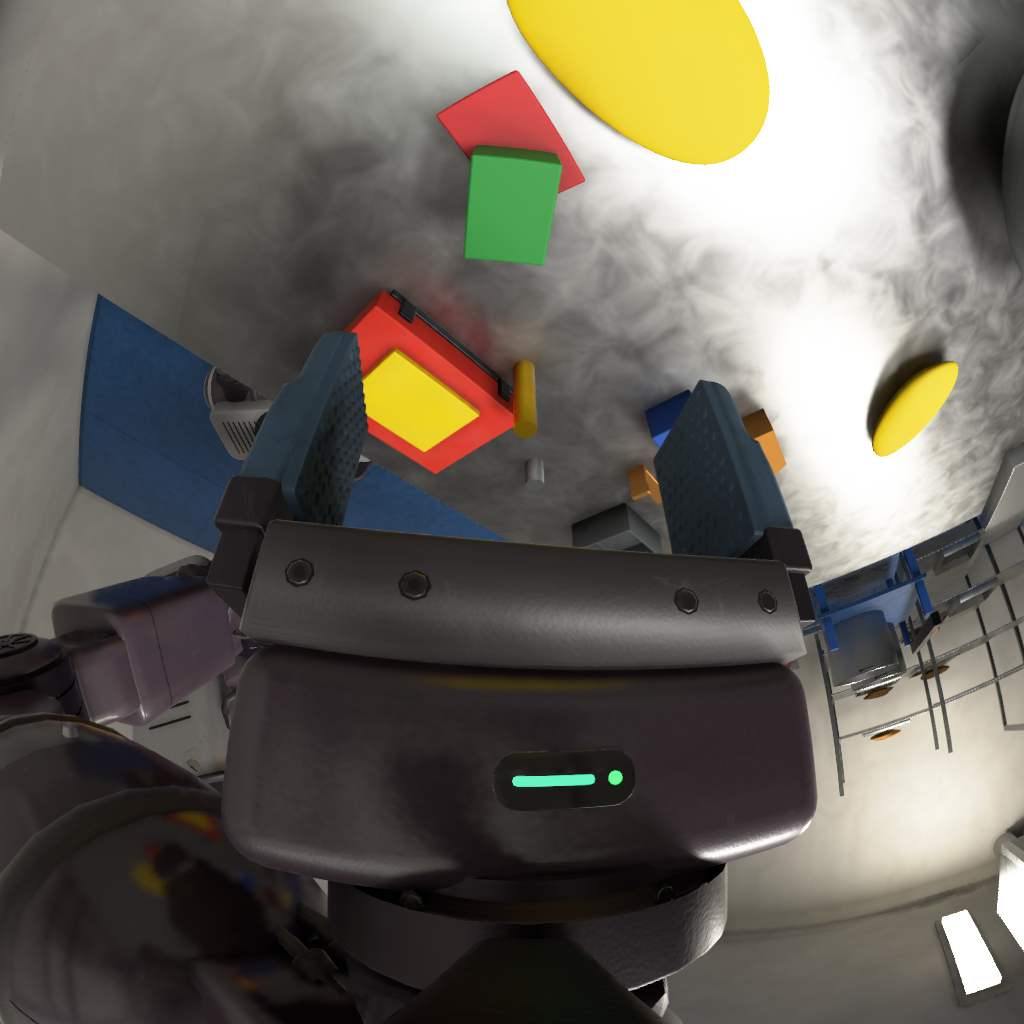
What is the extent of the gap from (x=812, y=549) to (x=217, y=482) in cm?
263.1

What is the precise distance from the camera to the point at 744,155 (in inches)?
9.58

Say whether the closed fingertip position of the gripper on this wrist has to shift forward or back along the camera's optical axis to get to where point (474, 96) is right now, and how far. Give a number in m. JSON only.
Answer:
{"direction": "forward", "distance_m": 0.069}

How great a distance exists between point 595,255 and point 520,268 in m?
0.07

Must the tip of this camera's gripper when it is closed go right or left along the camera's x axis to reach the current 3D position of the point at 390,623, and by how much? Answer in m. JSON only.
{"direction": "left", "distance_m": 0.021}

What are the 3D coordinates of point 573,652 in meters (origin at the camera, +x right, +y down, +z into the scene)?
(0.009, 0.020, 0.061)

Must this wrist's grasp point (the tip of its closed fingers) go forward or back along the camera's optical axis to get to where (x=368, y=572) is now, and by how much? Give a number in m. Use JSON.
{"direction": "back", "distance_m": 0.064}

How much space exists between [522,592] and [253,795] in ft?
0.16

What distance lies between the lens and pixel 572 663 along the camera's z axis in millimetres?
60

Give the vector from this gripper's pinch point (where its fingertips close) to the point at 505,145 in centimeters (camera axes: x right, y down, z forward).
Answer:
(-0.8, -21.0, 10.0)

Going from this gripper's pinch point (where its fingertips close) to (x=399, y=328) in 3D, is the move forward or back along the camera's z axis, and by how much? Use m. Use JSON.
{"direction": "forward", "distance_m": 0.227}

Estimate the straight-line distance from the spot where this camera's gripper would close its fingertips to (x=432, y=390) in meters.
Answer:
0.30

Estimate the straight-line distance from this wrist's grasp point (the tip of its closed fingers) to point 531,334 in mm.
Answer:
320

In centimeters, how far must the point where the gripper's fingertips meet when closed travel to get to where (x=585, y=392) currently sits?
37.2

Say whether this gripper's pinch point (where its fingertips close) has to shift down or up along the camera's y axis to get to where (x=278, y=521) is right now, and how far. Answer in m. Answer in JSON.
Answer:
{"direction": "down", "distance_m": 0.034}

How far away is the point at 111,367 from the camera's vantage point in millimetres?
1370

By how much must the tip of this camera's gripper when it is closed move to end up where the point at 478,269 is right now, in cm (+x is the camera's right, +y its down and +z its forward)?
(-3.3, -18.0, 22.6)

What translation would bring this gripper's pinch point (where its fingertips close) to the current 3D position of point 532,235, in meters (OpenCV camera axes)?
(0.009, -0.146, 0.124)

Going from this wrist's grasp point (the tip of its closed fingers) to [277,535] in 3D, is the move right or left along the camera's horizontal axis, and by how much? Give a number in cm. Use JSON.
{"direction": "left", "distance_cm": 4.1}

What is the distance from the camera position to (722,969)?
2.15m
